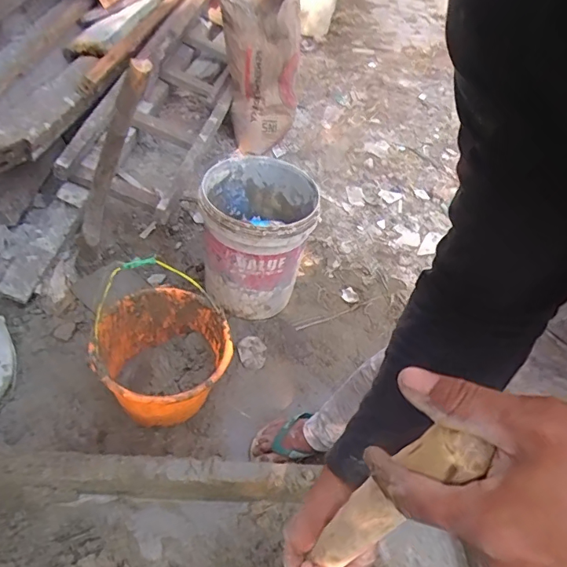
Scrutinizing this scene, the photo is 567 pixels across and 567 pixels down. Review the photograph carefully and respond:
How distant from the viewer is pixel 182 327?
117.7 centimetres

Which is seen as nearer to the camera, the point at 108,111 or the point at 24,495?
the point at 24,495

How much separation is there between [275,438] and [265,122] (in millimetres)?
1313

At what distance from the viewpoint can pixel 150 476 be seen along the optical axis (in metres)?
0.892

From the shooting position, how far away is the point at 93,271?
4.386 feet

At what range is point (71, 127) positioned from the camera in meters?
1.576

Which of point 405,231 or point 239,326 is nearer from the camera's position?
point 239,326

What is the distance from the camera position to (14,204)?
1407 mm

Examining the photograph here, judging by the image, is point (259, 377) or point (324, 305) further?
point (324, 305)

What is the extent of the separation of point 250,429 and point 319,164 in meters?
1.252

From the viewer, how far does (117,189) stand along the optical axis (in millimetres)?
1383

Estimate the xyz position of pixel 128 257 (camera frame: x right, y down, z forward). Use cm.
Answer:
(-48.3, -8.0, 146.5)

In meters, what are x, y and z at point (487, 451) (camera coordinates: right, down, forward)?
(0.099, 0.082, 0.228)

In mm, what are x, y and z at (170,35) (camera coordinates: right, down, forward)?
(-524, -1144, 2171)

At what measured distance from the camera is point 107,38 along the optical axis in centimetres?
185.6

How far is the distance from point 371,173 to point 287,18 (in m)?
0.695

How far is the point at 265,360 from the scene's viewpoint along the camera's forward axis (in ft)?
4.151

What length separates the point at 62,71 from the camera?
168.3cm

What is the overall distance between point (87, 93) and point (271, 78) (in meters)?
0.699

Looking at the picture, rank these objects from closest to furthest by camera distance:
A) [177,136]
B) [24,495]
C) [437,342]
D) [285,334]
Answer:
[437,342] < [24,495] < [285,334] < [177,136]

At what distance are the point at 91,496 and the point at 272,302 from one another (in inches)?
25.97

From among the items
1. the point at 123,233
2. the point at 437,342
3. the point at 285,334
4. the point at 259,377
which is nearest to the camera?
the point at 437,342

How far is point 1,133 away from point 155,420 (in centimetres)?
90.7
